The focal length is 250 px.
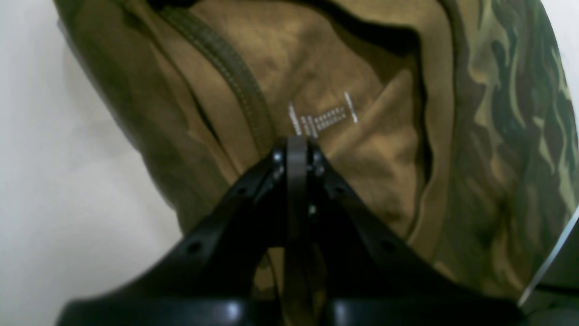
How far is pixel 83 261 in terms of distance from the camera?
0.321 feet

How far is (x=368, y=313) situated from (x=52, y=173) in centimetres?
12.8

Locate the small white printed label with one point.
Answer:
[323, 115]

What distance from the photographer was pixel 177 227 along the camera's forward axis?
0.350 ft

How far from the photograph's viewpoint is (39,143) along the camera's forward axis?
0.098 m

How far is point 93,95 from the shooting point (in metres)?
0.103

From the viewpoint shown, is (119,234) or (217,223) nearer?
(217,223)

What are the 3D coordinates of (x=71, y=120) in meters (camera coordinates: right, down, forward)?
(-0.094, -0.019, 0.102)

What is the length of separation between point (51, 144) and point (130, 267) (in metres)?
0.060

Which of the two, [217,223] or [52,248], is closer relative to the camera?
[217,223]

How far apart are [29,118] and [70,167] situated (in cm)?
2.5

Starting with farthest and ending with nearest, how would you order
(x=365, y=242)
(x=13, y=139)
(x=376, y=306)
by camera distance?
(x=13, y=139) > (x=365, y=242) > (x=376, y=306)

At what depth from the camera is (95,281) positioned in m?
0.098

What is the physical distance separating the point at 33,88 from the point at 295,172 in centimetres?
11.3

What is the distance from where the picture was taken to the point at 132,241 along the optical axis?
0.103 metres

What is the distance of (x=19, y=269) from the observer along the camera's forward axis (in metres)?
0.092

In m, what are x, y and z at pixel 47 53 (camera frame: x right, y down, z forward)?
(-0.104, -0.047, 0.101)

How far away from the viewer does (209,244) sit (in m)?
0.062
